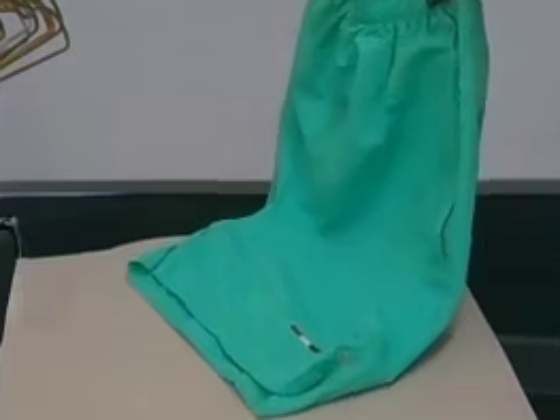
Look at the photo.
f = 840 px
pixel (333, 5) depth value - 25 inches.
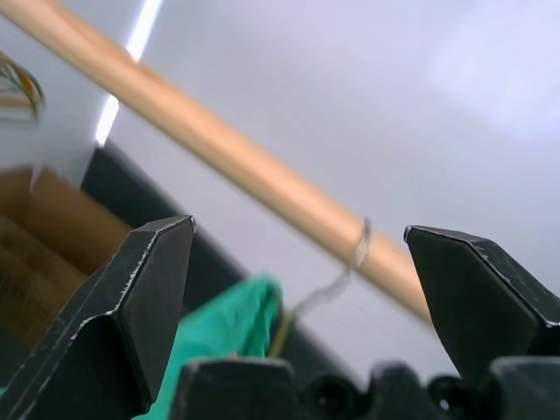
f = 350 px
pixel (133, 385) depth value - 3 inches.
